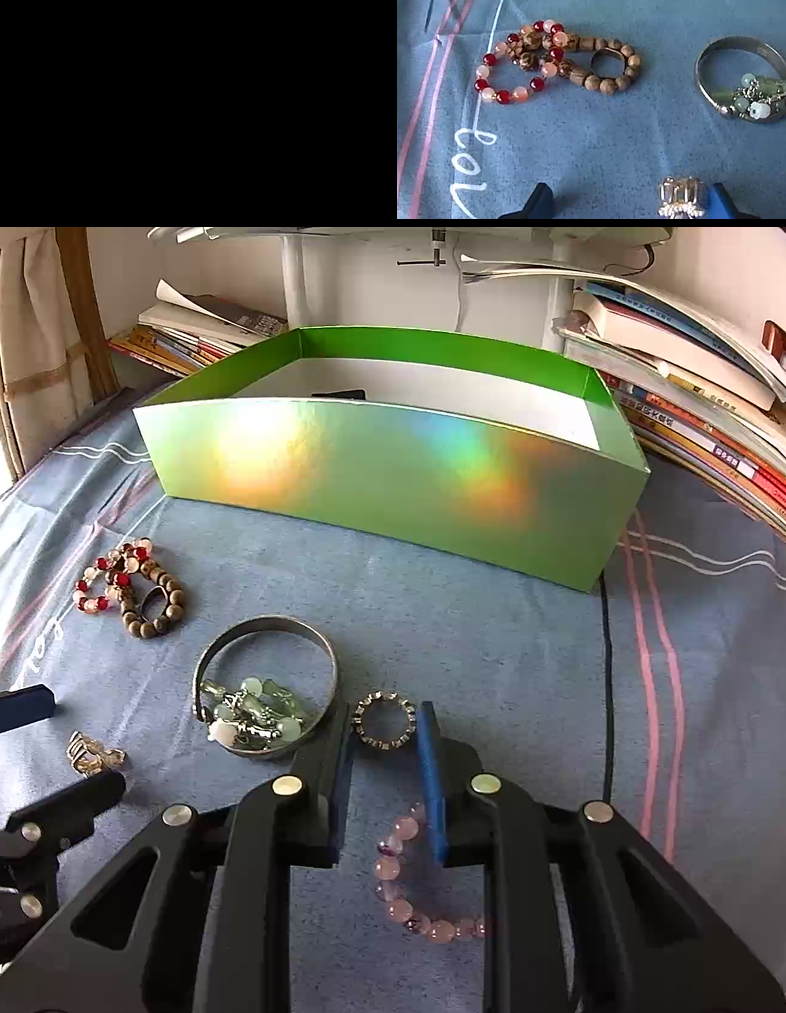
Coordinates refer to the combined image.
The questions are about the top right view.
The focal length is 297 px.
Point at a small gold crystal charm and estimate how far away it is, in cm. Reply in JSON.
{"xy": [681, 202], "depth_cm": 11.3}
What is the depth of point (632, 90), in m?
0.157
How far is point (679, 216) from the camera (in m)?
0.115
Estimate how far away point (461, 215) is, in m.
0.115
